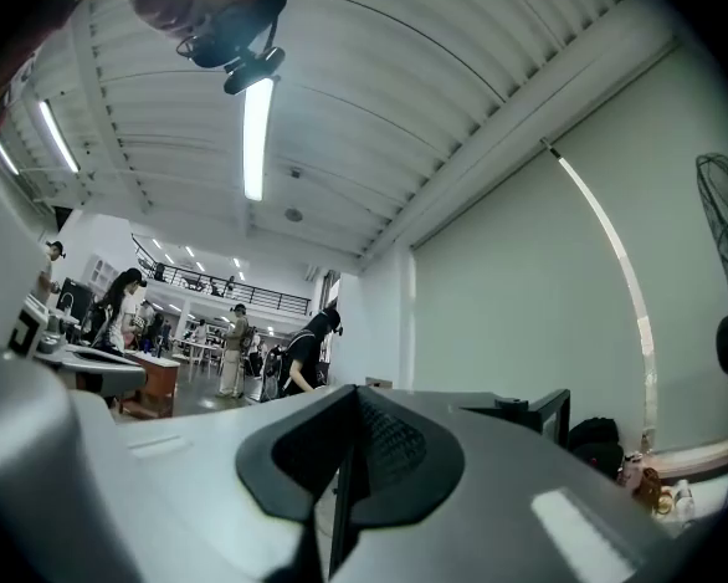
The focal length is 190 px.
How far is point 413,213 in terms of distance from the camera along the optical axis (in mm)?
1903

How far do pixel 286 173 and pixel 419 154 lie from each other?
1.324 m

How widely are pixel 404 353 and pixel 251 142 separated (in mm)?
2205

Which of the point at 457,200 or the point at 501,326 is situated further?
the point at 457,200

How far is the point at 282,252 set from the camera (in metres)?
2.590

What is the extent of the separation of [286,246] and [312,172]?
1276mm

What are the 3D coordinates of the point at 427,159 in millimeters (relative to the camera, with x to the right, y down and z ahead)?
(612, -1238, 1497)

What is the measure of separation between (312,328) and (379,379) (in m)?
0.978

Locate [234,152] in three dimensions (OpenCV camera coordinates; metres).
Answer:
(-1.267, -1.382, 1.337)

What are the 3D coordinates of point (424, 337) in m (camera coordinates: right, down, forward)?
(0.592, 0.450, 1.756)

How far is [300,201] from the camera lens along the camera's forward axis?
6.588 ft

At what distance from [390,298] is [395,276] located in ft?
0.871

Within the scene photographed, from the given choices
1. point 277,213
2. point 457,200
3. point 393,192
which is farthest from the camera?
point 277,213

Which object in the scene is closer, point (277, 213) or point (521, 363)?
point (521, 363)

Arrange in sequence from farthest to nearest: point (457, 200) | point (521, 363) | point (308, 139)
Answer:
1. point (457, 200)
2. point (308, 139)
3. point (521, 363)

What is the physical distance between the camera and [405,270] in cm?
212.3

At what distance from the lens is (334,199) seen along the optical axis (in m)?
1.988

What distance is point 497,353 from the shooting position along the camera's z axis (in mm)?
1086

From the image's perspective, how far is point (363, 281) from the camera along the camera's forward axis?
116.47 inches

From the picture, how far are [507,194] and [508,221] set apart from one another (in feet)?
0.846

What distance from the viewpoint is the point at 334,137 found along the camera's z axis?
1.322m

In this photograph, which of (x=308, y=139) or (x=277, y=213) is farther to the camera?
(x=277, y=213)

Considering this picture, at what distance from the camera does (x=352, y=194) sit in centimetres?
192.4
